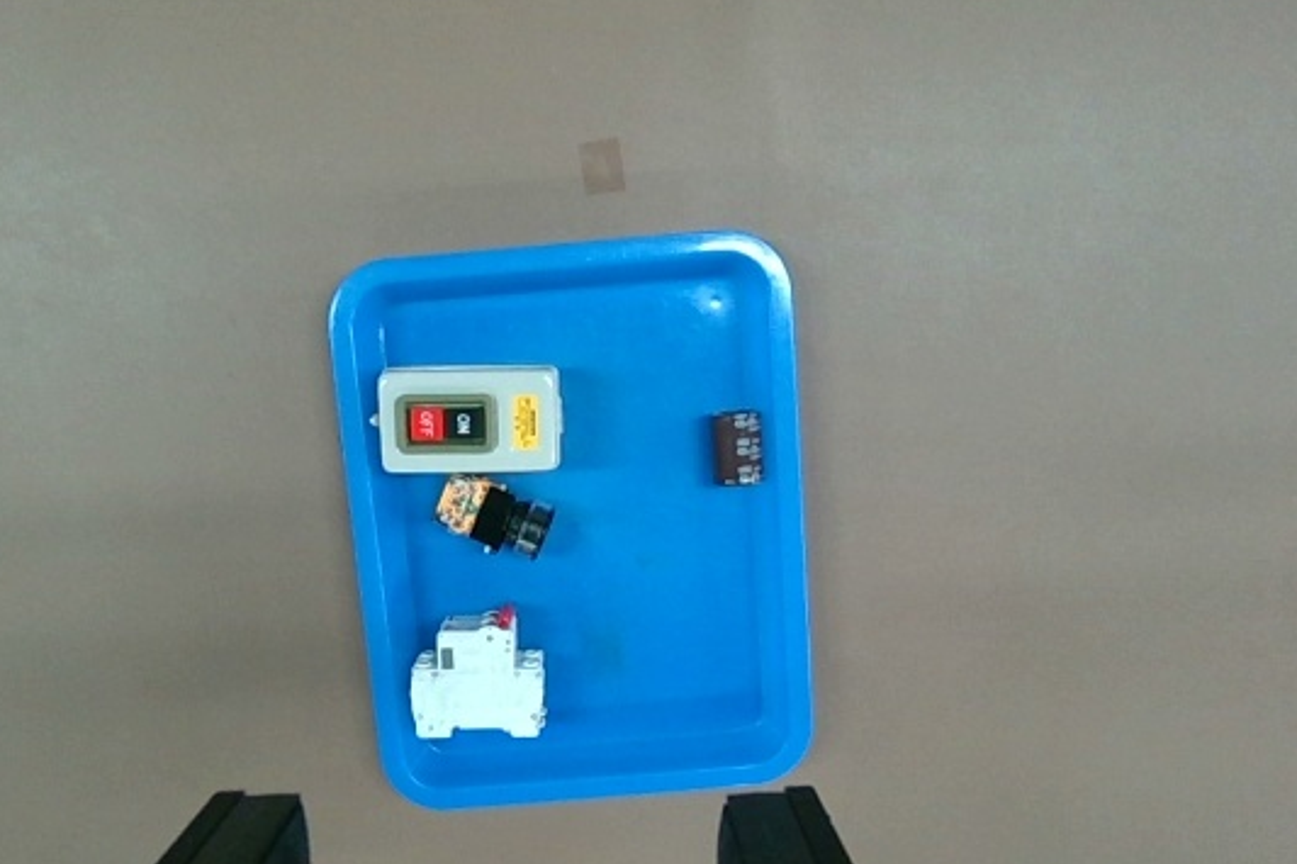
Which would hide a smaller part of the camera image when carried close to the lens, the white circuit breaker @ <473, 682> or the blue tray @ <660, 597>? The white circuit breaker
If only a small saucer is free to put one down on, which would fit on it less easily, the blue tray @ <660, 597> or the white circuit breaker @ <473, 682>? The blue tray
